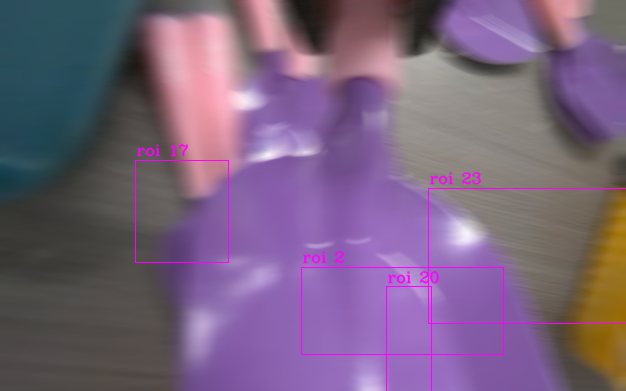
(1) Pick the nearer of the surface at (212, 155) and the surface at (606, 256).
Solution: the surface at (212, 155)
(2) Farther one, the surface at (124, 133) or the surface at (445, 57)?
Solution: the surface at (445, 57)
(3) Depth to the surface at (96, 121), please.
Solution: 25.3 cm
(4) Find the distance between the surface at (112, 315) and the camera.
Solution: 26.2 cm
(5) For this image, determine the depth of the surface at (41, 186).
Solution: 24.7 cm
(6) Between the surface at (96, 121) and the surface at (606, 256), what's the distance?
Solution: 45.7 cm
